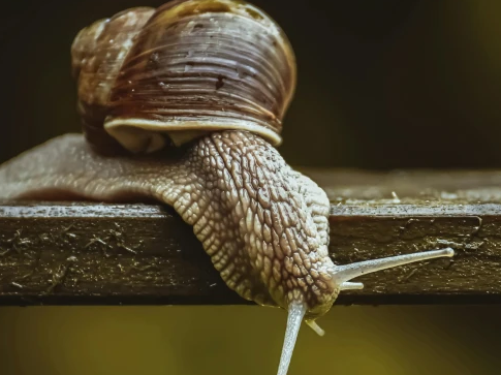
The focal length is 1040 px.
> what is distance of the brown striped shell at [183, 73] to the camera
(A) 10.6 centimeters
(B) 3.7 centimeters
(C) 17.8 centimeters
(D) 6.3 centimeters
C
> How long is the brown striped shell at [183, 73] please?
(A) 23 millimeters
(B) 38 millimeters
B
